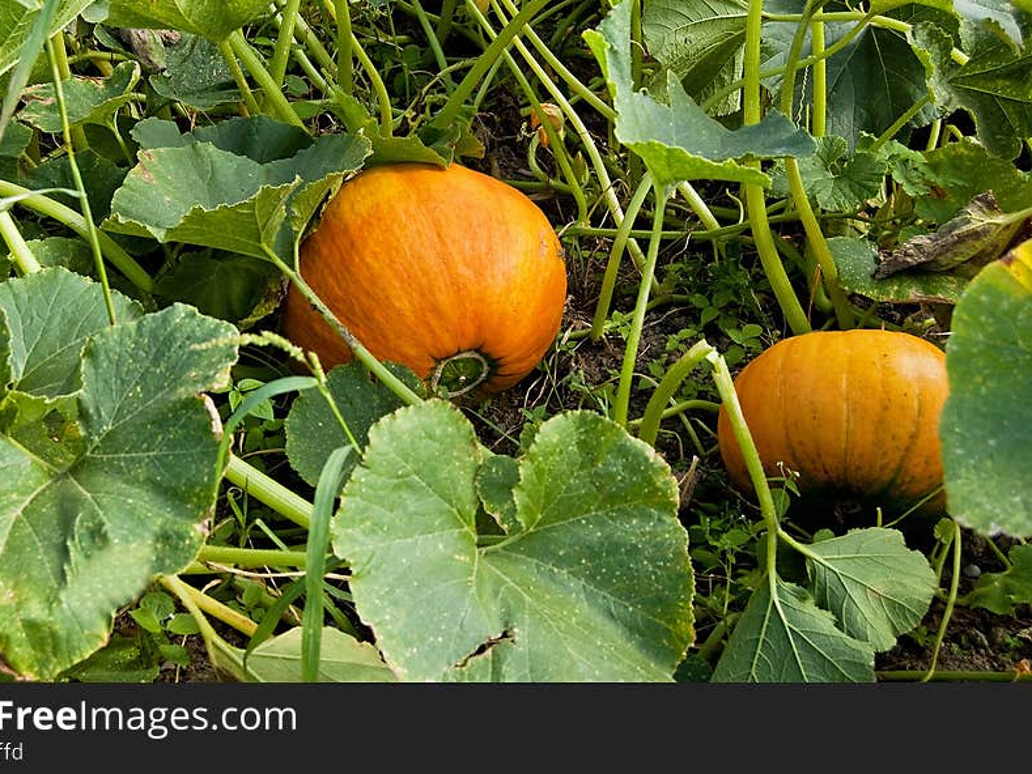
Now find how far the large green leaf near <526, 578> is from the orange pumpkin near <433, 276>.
Around 40 cm.
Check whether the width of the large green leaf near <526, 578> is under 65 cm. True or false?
True
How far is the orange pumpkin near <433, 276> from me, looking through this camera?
Maybe 181 cm.
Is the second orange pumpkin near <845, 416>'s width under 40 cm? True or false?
True
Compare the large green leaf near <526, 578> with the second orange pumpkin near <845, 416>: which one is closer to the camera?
The large green leaf, it seems.
